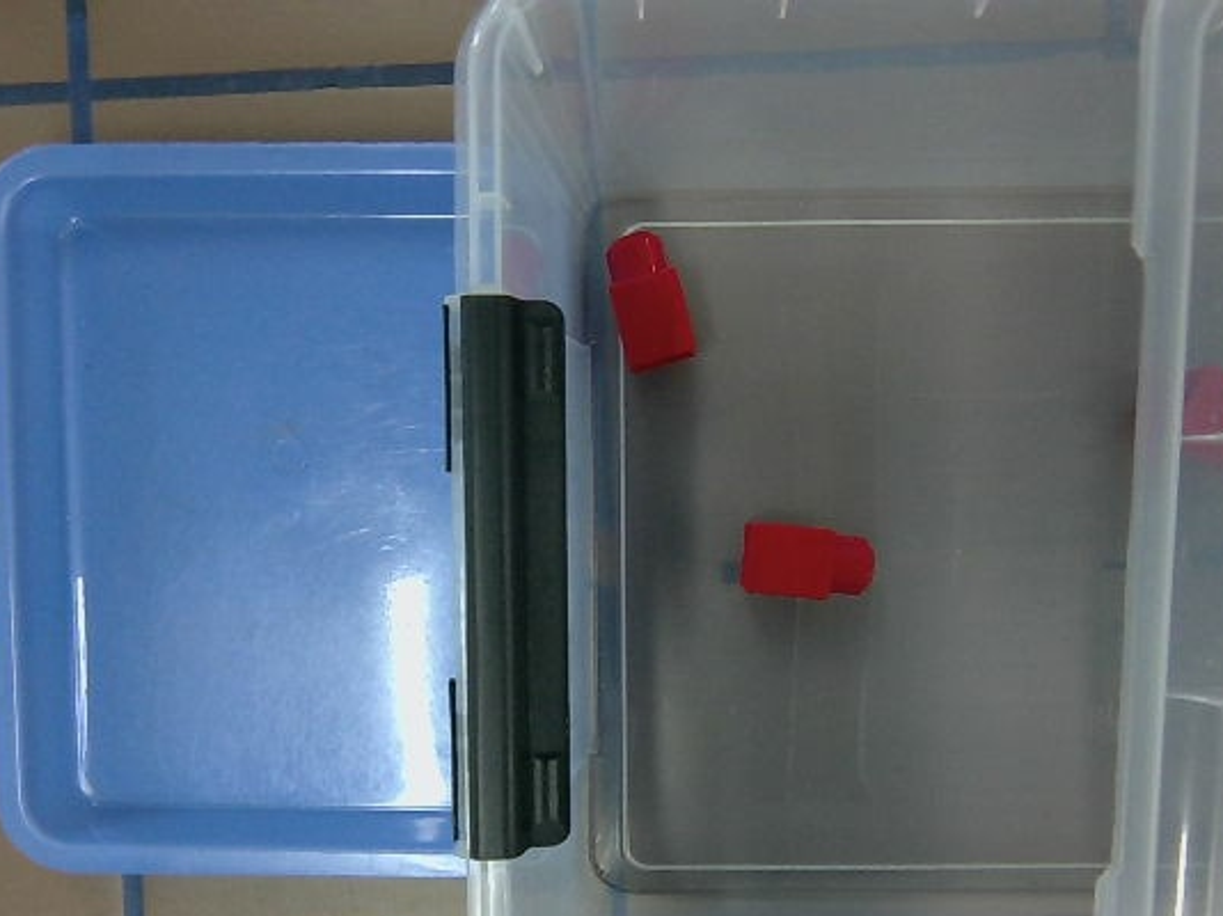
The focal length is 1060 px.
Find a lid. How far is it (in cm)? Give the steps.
Position in the image: (218, 539)
Endpoints: (214, 147), (223, 870)
Size in pixels = √((223 - 214)² + (870 - 147)²) = 723 px
Physical size ≈ 33.5 cm
Depth = focal length · physical size / size in pixels = 1060 · 33.5 / 723 = 49.1 cm
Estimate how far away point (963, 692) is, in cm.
50.2
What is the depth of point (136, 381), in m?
0.51
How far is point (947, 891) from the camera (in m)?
0.51
